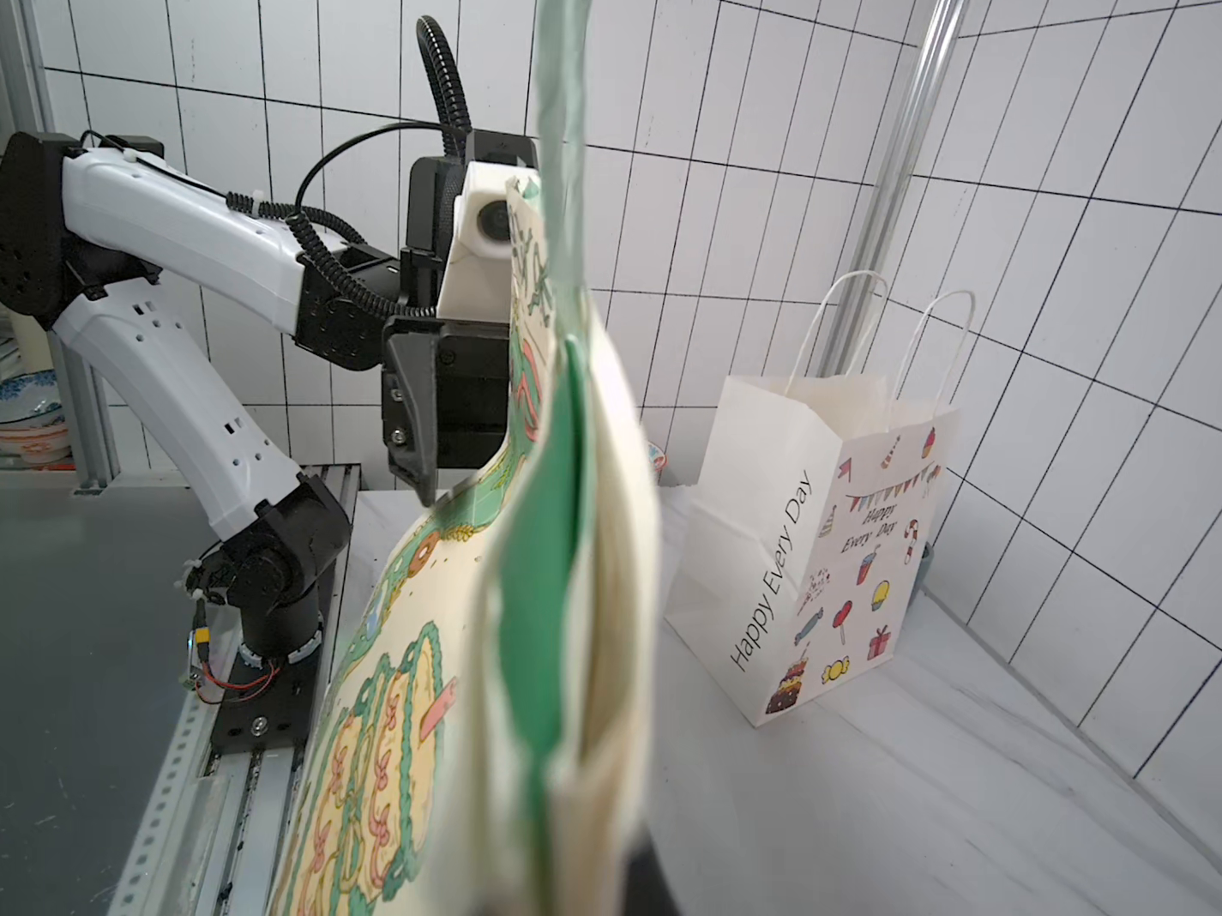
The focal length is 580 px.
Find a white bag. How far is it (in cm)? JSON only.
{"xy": [819, 489], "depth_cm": 44.8}
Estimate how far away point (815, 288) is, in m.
0.866
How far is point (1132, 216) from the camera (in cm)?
55.2
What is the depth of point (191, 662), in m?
0.467
